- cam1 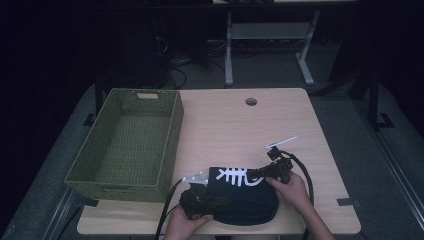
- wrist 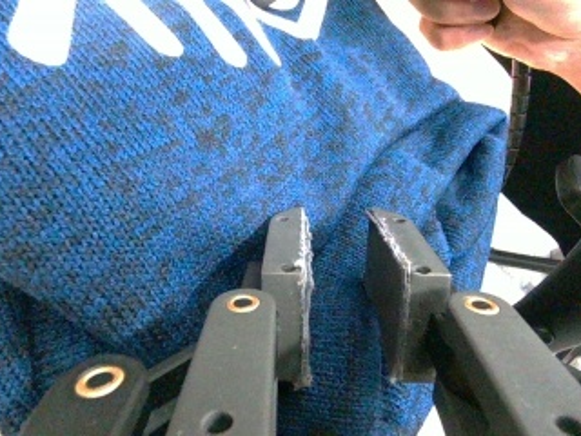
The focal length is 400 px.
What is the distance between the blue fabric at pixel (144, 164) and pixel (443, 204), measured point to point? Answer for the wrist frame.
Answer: ~0.142 m
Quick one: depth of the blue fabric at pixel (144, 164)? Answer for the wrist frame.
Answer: ~0.086 m
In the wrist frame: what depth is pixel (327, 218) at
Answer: ~0.141 m
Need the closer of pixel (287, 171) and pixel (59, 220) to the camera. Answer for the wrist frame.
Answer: pixel (59, 220)
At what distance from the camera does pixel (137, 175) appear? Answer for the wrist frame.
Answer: ~0.084 m
